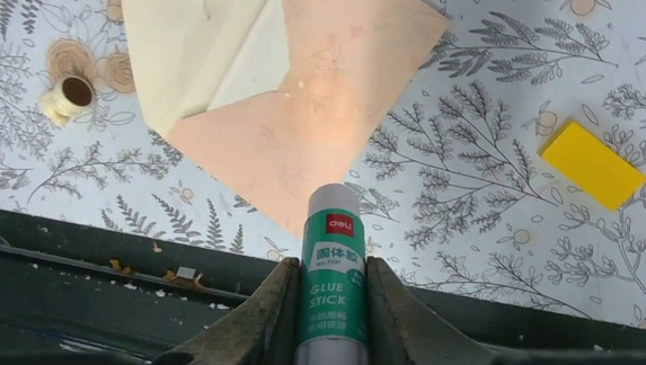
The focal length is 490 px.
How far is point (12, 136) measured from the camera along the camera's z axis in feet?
1.208

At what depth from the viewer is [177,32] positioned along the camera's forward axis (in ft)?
1.024

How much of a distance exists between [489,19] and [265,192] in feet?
0.553

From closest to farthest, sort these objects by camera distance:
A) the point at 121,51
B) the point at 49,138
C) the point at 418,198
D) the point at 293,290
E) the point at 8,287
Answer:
the point at 293,290 → the point at 418,198 → the point at 121,51 → the point at 49,138 → the point at 8,287

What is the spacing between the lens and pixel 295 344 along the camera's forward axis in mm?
119

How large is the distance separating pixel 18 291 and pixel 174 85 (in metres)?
0.234

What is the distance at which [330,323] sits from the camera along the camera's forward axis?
0.384 ft

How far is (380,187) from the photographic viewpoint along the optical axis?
0.302 m

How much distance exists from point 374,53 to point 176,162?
15.3cm

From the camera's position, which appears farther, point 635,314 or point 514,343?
point 514,343

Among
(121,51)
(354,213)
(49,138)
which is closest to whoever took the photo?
(354,213)

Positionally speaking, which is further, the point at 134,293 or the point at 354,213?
the point at 134,293

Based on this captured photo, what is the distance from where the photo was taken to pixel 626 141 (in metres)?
0.260

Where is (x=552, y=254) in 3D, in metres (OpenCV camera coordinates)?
(0.137, 0.043, 0.283)

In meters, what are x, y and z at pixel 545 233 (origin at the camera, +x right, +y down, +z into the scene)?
(0.131, 0.030, 0.282)

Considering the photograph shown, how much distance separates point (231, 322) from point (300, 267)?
0.049 m

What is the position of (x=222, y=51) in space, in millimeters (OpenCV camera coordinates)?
(-62, -81, 307)

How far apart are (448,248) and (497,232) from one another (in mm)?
31

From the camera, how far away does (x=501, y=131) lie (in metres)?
0.276

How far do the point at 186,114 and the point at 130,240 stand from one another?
0.120 m

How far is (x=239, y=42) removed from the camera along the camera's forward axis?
303 mm

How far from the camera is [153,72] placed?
322 mm

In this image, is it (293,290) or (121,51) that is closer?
(293,290)
